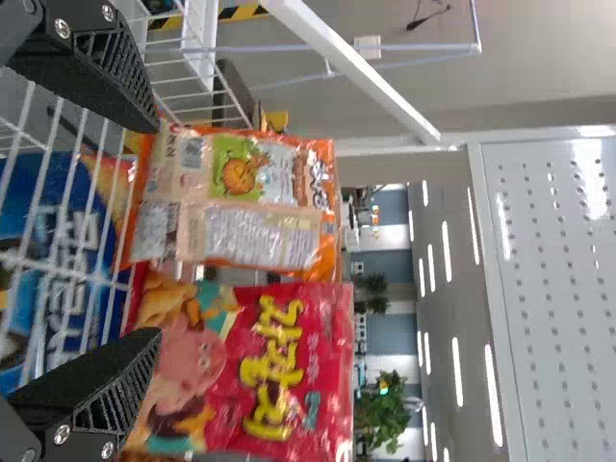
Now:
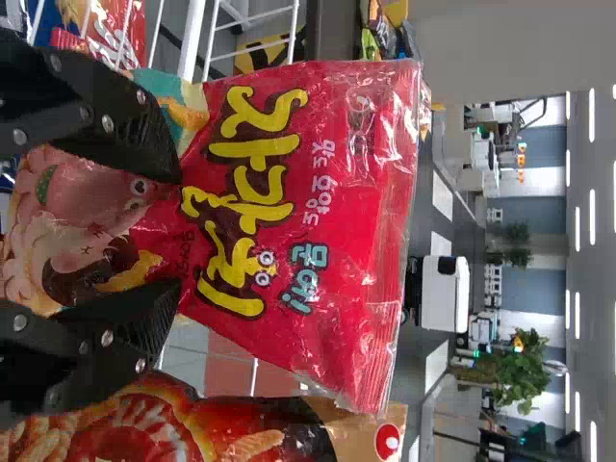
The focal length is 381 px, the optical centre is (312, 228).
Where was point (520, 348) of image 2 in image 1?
[385, 390]
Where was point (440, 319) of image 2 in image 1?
hidden
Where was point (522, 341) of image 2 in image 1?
[386, 382]
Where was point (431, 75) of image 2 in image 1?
hidden
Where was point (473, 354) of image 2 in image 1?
hidden
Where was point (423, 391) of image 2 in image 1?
hidden
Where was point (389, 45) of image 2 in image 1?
hidden
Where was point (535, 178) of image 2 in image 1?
[387, 234]
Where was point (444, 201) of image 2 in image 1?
hidden
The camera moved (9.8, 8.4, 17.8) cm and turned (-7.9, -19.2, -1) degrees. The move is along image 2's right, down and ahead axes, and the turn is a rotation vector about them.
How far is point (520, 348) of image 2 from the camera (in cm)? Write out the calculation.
In image 1: (385, 390)
Lens distortion: small
With the camera's turn undone = (385, 390) rotated by (7.9, 19.2, 1) degrees = (522, 349)
Disparity in x = 522 − 520 = 2 px, too small to triangulate
Depth ≈ 714.2 cm
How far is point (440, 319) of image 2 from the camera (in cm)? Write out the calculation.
In image 1: hidden, so can't triangulate
Depth ≈ 353.8 cm
